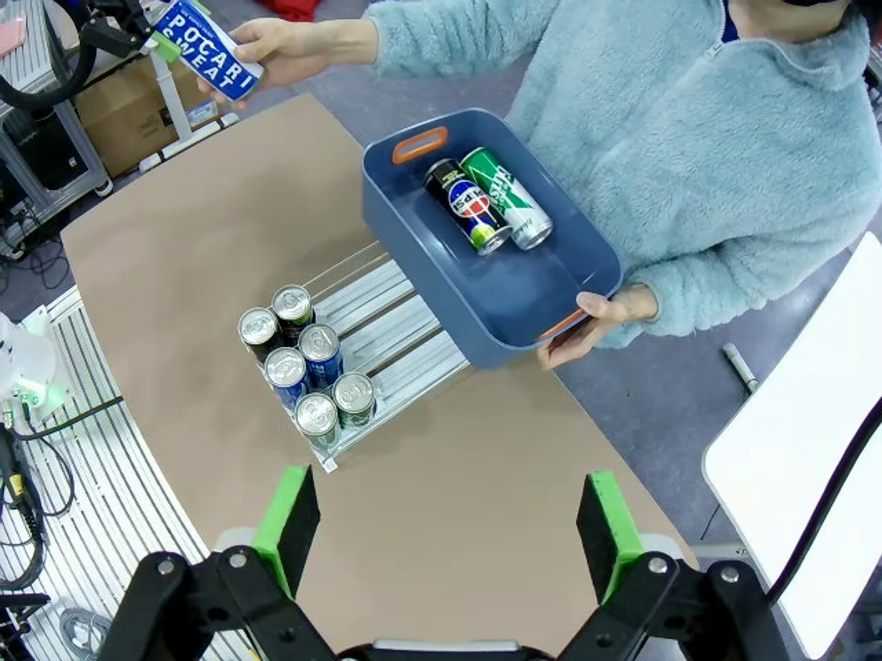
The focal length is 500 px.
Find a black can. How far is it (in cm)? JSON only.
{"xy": [455, 192], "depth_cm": 55.9}
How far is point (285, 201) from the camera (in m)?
0.835
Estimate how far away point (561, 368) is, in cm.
180.8
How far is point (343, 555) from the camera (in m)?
0.652
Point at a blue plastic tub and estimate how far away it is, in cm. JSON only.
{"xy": [503, 302], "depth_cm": 58.0}
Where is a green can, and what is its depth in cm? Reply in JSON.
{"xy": [516, 205], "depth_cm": 56.5}
